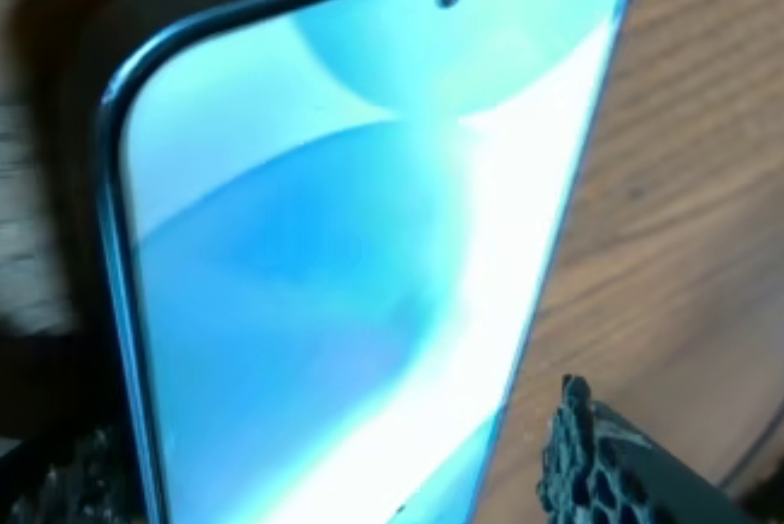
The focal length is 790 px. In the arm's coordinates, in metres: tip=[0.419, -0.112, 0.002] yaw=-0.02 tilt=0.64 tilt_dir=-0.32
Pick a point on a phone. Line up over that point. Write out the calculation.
Phone: pixel (334, 90)
Where the gripper would land: (303, 391)
Gap right in the image ~ 0.004 m
Gap up in the image ~ 0.044 m
Image right, in the arm's axes = (cos(yaw), sin(yaw)) = (cos(-0.02), sin(-0.02)) = (1.000, -0.020)
Image up, in the arm's axes = (-sin(yaw), cos(yaw)) = (0.020, 1.000)
Move = gap right * image right + gap up * image up = 0.004 * (1.000, -0.020) + 0.044 * (0.020, 1.000) = (0.005, 0.044) m
Target = tip + move = (0.419, -0.112) + (0.005, 0.044) = (0.424, -0.068) m
Length of the move = sqrt(0.005**2 + 0.044**2) = 0.044 m
Lined up before the move (within 0.02 m)? 0.044 >= 0.02, so no
